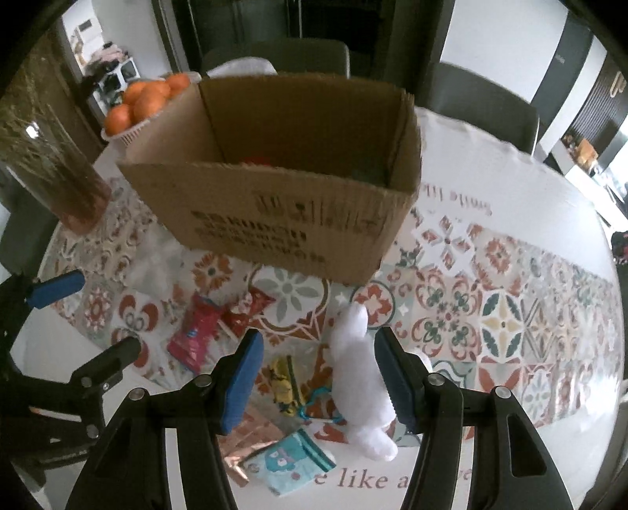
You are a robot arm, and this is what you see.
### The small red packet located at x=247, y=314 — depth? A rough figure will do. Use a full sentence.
In this image, the depth of the small red packet located at x=247, y=314 is roughly 23 cm.

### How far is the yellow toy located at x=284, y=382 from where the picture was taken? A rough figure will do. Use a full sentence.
The depth of the yellow toy located at x=284, y=382 is 19 cm.

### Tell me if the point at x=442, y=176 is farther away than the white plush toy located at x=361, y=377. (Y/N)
Y

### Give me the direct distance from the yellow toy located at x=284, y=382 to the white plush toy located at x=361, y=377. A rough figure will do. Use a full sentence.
The real-world distance between the yellow toy located at x=284, y=382 and the white plush toy located at x=361, y=377 is approximately 7 cm.

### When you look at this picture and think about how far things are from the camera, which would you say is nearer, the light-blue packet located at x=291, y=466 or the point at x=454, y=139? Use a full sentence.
Of the light-blue packet located at x=291, y=466 and the point at x=454, y=139, the lower depth value goes to the light-blue packet located at x=291, y=466.

